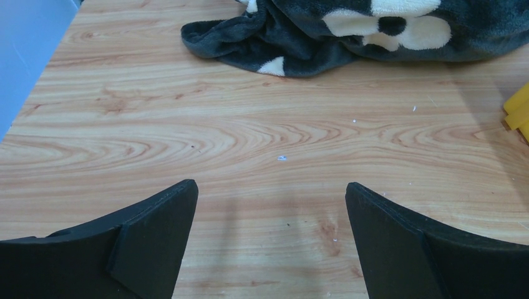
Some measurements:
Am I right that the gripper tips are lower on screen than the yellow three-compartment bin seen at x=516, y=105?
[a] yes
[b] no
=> a
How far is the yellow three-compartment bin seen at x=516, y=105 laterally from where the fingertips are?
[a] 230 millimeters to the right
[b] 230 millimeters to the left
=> a
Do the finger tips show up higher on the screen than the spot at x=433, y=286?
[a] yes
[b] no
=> a
